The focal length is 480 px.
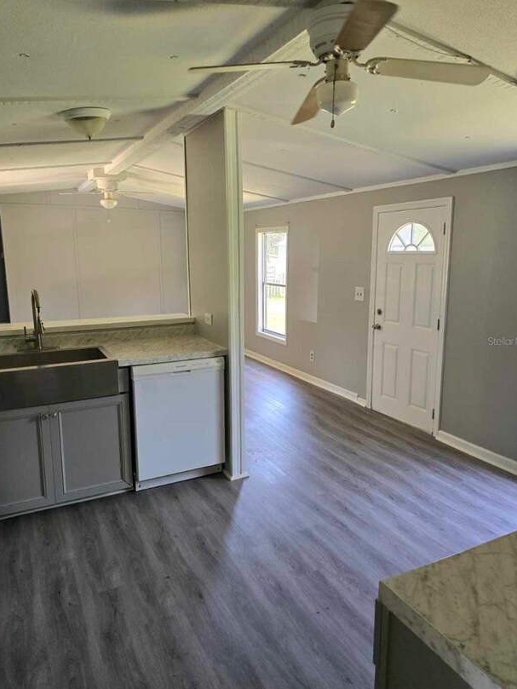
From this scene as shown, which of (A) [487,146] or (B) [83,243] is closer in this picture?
(A) [487,146]

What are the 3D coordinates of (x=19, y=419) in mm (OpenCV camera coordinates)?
(-1420, 445, 2851)

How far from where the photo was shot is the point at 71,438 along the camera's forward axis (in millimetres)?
3012

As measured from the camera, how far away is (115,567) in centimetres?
250

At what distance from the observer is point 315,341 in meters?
5.88

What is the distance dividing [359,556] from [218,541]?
2.58 feet

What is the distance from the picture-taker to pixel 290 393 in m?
5.51

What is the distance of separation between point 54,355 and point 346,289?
3123mm

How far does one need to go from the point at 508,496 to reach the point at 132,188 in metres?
5.88

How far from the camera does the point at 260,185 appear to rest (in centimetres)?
526

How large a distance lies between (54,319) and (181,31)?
235 inches

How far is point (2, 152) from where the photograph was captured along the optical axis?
136 inches

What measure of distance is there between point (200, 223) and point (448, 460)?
8.83 feet

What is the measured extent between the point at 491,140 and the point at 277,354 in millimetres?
4221

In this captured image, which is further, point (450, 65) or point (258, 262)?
point (258, 262)

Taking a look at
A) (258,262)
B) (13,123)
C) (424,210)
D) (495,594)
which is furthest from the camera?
(258,262)

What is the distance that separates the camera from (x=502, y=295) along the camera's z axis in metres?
3.60

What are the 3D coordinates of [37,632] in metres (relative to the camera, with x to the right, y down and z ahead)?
(-0.95, 1.24, 2.07)

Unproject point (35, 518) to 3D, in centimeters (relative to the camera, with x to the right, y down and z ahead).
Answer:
(-137, 107, 296)

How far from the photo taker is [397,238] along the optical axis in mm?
4537

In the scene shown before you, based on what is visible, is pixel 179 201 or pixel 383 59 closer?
pixel 383 59

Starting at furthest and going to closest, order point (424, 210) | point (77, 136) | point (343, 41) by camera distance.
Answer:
1. point (424, 210)
2. point (77, 136)
3. point (343, 41)

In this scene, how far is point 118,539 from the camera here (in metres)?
2.75
